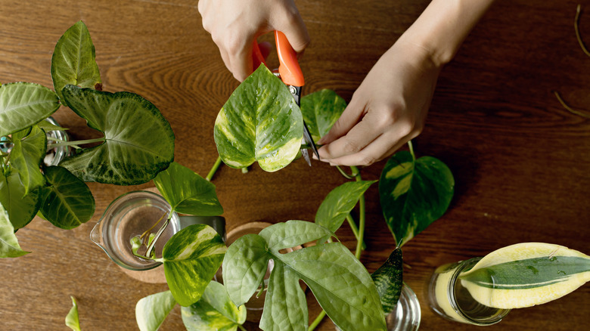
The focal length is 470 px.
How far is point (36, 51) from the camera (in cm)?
65.7
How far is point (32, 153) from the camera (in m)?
0.396
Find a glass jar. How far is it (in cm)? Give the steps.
Pixel: (459, 297)
Edge pixels: (433, 273), (491, 324)
Size in the image = √((491 - 433)² + (324 - 273)²) = 77 px
Actual size ≈ 9.8 cm
Depth = focal length · actual size / size in the image = 470 · 9.8 / 77 = 59.8 cm
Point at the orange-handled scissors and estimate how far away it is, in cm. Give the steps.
Pixel: (288, 79)
Edge pixels: (274, 31), (318, 158)
Size in the image = √((318 - 274)² + (158 - 31)²) = 134 px
Actual size ≈ 15.2 cm
Depth = focal length · actual size / size in the image = 470 · 15.2 / 134 = 53.3 cm
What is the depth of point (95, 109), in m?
0.401
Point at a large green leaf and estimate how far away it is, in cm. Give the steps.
Pixel: (122, 137)
Edge pixels: (63, 91), (159, 171)
Size in the image = √((159 - 63)² + (171 - 91)²) = 125 px
Actual size ≈ 11.0 cm
Depth = focal length · actual size / size in the image = 470 · 11.0 / 125 = 41.4 cm
